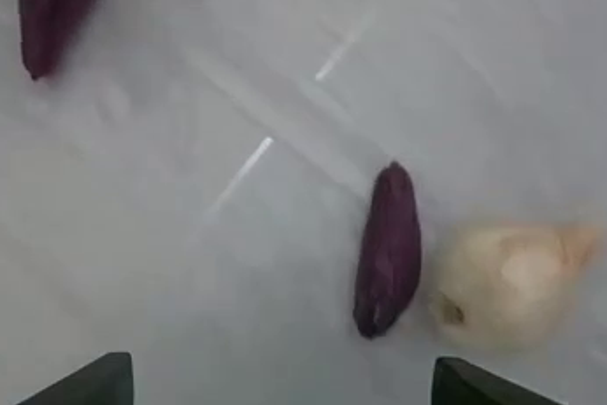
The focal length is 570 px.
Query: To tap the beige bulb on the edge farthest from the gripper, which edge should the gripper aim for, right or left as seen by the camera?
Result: right
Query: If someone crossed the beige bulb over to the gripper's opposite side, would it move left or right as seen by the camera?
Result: left
